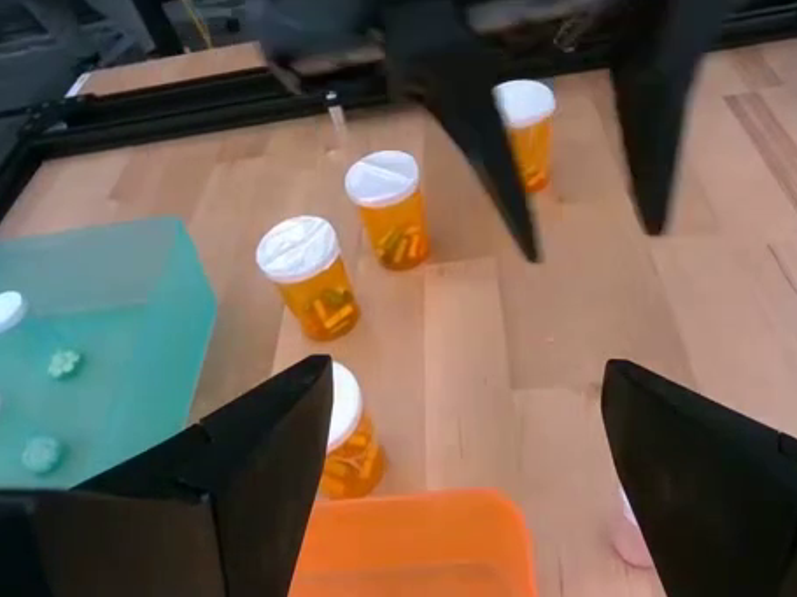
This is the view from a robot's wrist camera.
[request] Work out whether the white cap @ [298, 247] or the teal bin @ [116, 312] is the more distant one.
[reply] the teal bin
[request] For this image, determine the depth of the orange bin @ [435, 545]. Use inches.
[reply] approximately 9.5 inches
[request] What's the minimum gripper opening that fits around the white cap @ [298, 247], in inches?
[reply] approximately 1.7 inches
